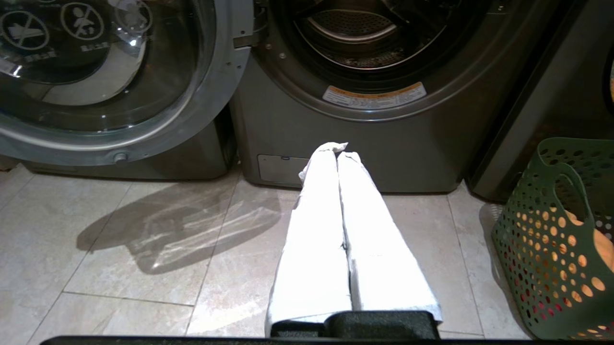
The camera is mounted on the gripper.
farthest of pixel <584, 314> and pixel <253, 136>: pixel <253, 136>
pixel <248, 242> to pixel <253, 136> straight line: 294 mm
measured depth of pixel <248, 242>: 864 mm
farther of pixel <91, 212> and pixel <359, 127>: pixel <91, 212>
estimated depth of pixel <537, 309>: 653 mm
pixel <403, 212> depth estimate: 939 mm
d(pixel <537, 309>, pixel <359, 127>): 558 mm
